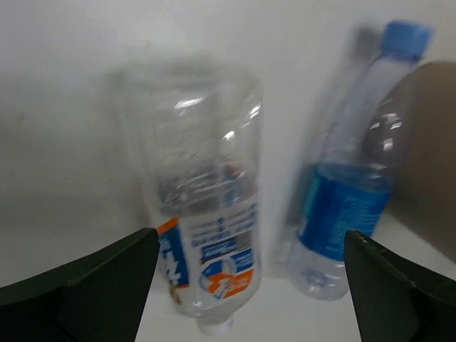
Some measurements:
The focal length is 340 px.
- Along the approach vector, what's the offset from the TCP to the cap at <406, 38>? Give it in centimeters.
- 14.5 cm.
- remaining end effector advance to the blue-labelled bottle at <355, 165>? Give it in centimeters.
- 10.8 cm.
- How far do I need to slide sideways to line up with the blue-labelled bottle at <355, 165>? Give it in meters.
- 0.080 m right.
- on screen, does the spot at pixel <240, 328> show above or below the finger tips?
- Below.
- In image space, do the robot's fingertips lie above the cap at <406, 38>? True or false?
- False.
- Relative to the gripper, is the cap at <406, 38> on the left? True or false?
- False.
